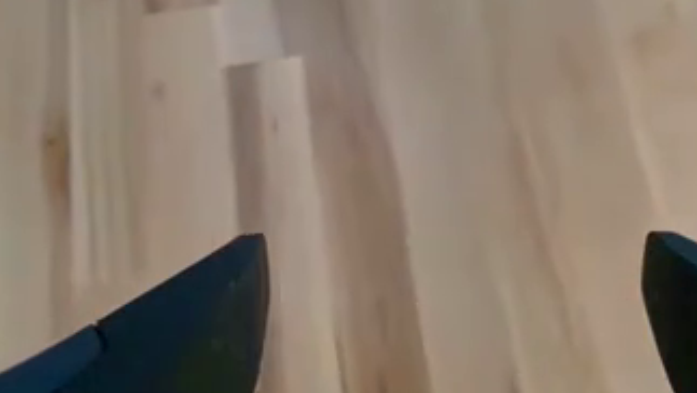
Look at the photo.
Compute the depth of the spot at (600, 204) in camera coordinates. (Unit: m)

0.372 meters or so.

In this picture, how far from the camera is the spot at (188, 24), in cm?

I'd estimate 41.0 centimeters.

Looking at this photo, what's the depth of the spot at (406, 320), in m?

Its depth is about 0.364 meters.

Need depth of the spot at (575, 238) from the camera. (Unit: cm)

Somewhere near 36.9 centimeters.

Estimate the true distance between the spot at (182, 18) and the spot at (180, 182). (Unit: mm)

Straight line: 100 millimeters.

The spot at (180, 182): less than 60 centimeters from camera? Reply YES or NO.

YES.

